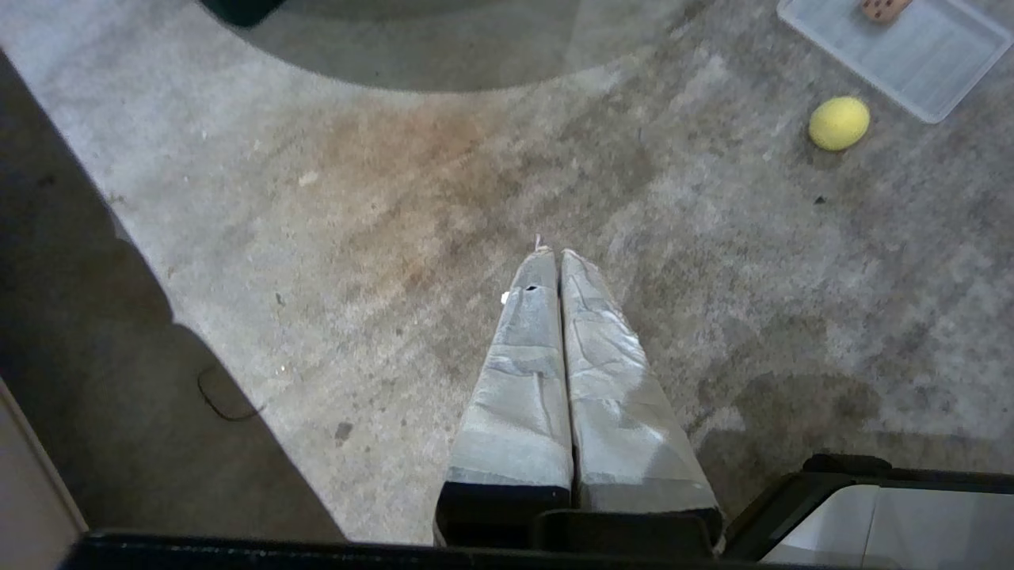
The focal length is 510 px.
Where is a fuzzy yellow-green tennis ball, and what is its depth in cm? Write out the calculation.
Location: (840, 119)
Endpoints: (821, 104), (857, 141)
Size in the image = sqrt((857 - 821)^2 + (141 - 104)^2) = 52 px
Physical size: about 6.4 cm
Depth = focal length * physical size / size in the image = 510 * 6.4 / 52 = 62.8 cm
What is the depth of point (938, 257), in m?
0.645
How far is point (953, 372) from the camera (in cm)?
61.5
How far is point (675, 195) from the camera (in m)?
0.678
